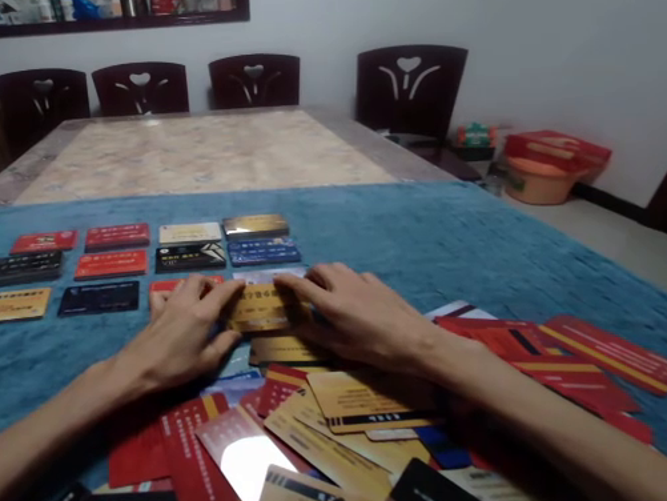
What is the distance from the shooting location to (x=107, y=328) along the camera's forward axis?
16.30 inches

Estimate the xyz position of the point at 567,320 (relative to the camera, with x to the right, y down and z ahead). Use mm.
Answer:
(206, 78, 527)

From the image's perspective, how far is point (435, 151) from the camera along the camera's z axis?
204.5 cm

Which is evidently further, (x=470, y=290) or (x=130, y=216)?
(x=130, y=216)

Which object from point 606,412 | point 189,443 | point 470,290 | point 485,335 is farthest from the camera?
point 470,290

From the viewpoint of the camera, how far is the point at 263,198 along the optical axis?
28.12 inches

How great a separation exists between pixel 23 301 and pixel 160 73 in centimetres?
161.1

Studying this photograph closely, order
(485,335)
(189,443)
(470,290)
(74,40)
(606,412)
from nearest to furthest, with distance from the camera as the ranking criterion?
(189,443), (606,412), (485,335), (470,290), (74,40)

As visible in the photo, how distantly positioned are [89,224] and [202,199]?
19.7cm

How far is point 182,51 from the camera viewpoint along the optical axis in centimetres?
152.4

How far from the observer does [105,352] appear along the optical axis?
15.42 inches

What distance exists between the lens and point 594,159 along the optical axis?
2.35 metres

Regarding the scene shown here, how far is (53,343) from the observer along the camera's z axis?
0.39 meters

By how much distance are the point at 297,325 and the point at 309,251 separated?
163 millimetres

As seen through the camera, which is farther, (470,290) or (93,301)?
(470,290)

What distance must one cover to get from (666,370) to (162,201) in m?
0.60

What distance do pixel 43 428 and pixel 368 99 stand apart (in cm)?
193.5

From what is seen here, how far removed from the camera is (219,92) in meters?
1.68

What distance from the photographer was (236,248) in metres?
0.56

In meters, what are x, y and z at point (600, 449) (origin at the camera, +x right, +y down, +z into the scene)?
(0.134, 0.137, 0.334)

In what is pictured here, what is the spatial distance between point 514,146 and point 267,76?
1314mm

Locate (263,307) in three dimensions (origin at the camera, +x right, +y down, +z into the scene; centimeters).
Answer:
(-6.9, 7.2, 43.2)

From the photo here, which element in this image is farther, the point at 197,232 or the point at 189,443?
the point at 197,232
